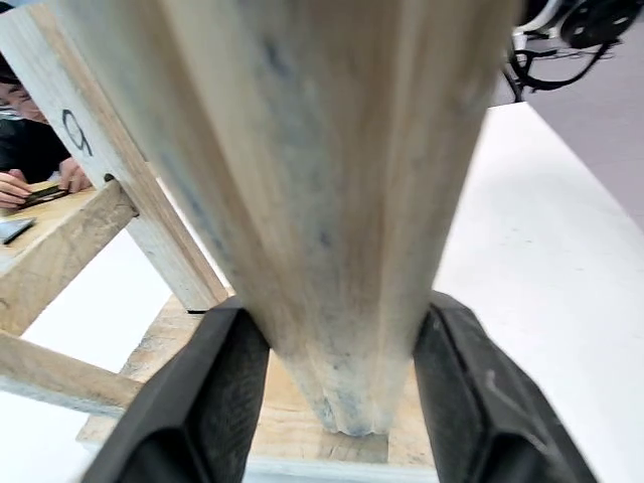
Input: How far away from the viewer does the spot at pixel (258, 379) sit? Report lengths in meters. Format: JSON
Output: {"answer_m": 0.080}
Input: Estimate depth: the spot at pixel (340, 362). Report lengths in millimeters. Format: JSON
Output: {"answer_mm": 87}
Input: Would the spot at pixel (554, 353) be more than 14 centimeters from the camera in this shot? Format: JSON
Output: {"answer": true}
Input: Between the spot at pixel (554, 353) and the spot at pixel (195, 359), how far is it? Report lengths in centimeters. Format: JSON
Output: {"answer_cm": 21.7}
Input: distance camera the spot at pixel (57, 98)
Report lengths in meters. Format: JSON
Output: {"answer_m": 0.125}
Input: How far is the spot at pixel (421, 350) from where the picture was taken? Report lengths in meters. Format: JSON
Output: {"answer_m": 0.079}
